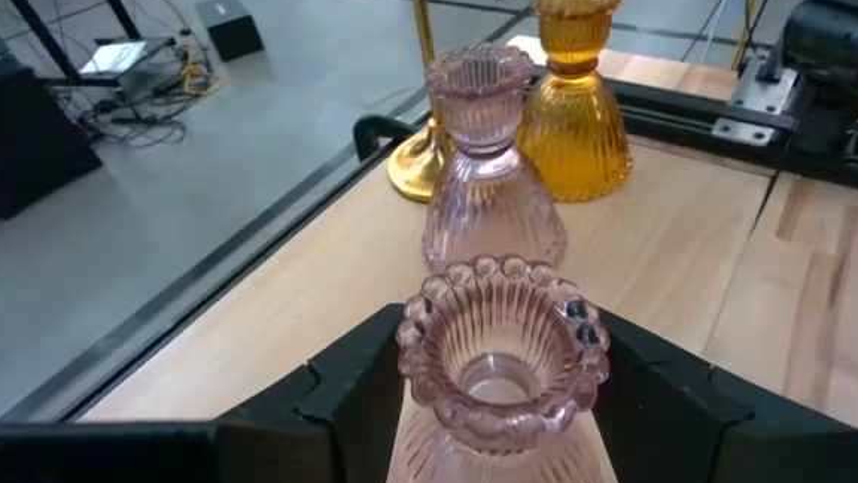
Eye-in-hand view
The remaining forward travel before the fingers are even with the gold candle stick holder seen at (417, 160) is 17.7 cm.
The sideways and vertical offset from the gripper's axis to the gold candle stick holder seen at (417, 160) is 2.9 cm left and 0.4 cm up.
